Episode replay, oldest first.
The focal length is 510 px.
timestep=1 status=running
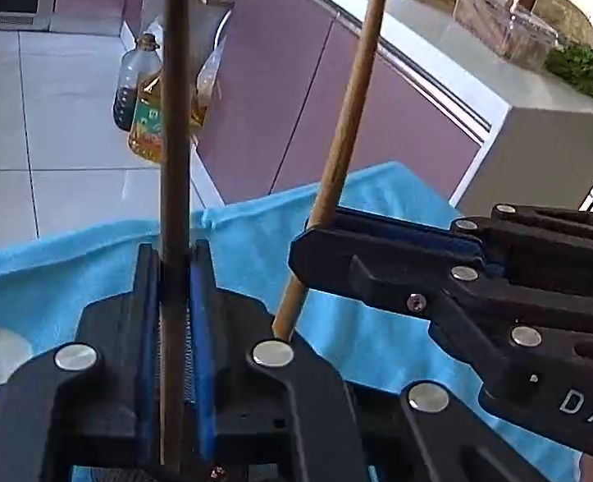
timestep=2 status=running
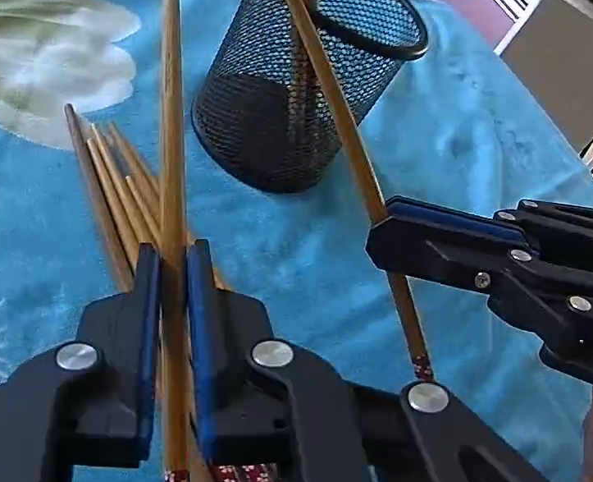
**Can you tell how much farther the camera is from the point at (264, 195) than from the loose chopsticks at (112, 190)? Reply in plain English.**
From the viewpoint, the point at (264, 195) is farther than the loose chopsticks at (112, 190) by approximately 45 millimeters.

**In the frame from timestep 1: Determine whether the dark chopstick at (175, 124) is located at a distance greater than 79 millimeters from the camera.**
Yes.

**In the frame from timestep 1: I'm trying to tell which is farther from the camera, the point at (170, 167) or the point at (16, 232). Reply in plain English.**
Of the pair the point at (170, 167) and the point at (16, 232), the one farther out is the point at (16, 232).

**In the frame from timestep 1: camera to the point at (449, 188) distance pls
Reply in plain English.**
The depth at the point at (449, 188) is 727 millimeters.

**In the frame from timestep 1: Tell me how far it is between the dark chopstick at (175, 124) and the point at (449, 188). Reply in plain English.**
Straight-line distance, the dark chopstick at (175, 124) to the point at (449, 188): 650 millimeters.

